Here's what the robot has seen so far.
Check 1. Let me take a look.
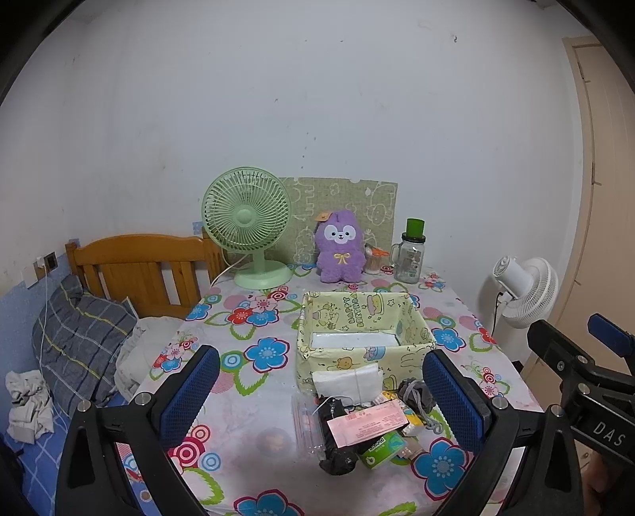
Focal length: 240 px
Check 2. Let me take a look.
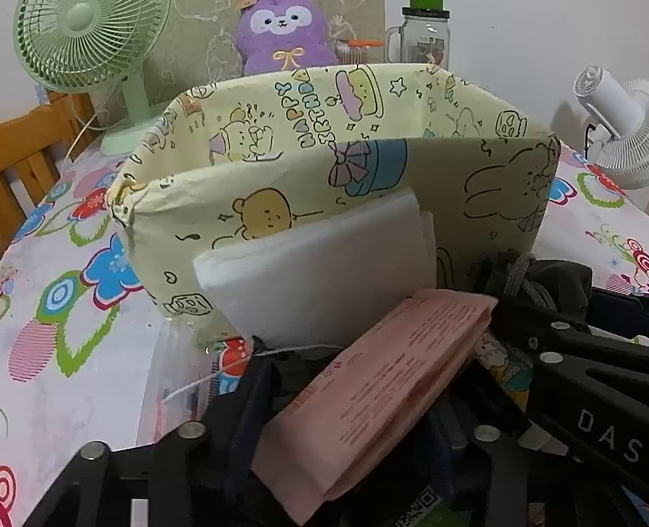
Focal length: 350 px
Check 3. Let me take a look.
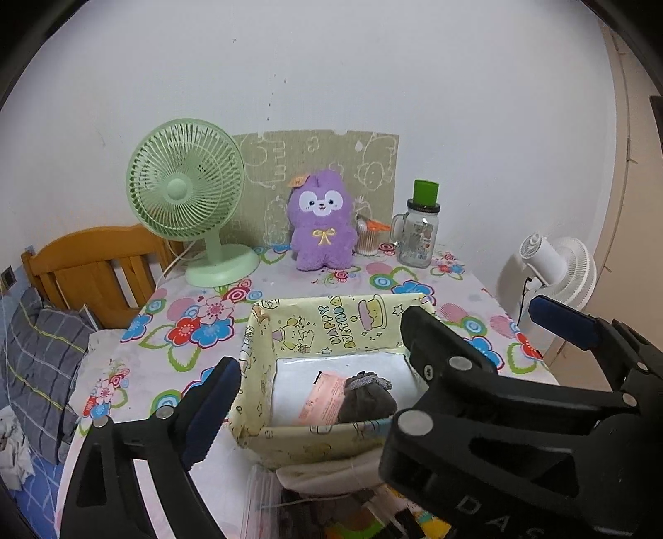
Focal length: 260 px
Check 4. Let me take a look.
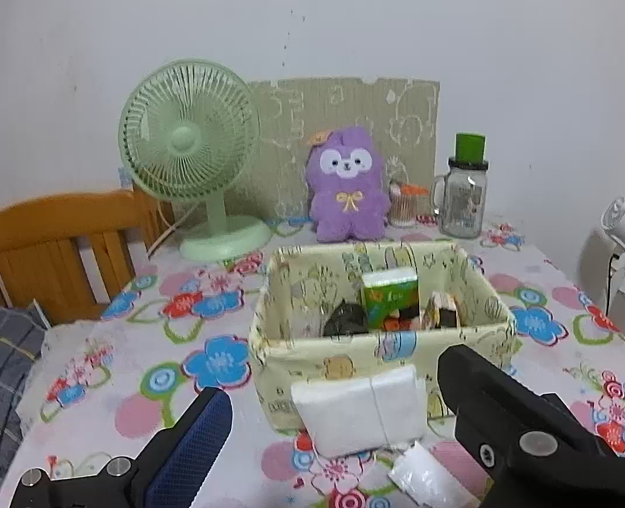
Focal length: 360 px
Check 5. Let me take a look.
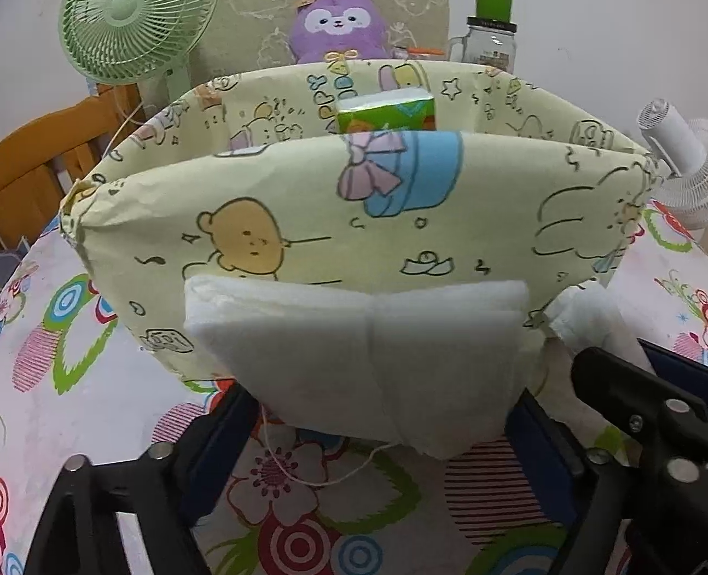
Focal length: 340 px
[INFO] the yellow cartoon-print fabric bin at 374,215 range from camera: 7.7 cm
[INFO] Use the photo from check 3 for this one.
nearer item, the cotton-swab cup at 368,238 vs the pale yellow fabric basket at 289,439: the pale yellow fabric basket
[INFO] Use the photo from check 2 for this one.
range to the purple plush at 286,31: 41.6 cm
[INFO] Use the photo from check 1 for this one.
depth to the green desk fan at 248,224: 54.0 cm
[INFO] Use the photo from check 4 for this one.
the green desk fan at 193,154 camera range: 48.5 cm
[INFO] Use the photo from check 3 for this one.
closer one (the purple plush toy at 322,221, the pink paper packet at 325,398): the pink paper packet
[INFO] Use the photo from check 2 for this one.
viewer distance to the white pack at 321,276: 12.4 cm
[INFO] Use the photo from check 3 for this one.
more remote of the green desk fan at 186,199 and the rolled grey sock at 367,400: the green desk fan
